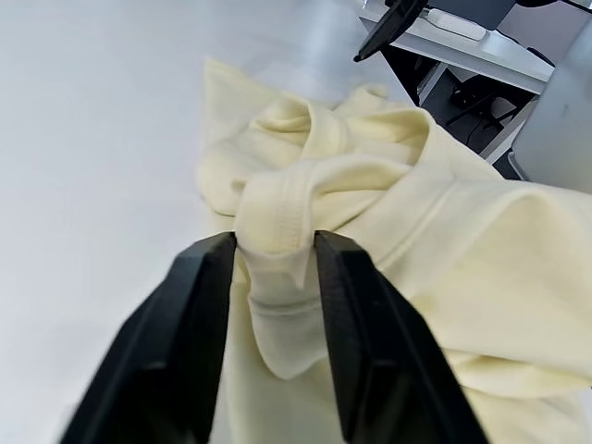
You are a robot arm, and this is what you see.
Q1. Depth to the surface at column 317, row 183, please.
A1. Around 106 millimetres.

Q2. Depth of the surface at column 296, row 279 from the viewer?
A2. 100 millimetres or so.

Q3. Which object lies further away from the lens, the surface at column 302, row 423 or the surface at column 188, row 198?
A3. It's the surface at column 188, row 198.

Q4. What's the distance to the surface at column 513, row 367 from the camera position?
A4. Depth: 113 millimetres.

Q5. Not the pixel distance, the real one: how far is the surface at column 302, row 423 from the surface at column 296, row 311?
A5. It comes to 36 millimetres.

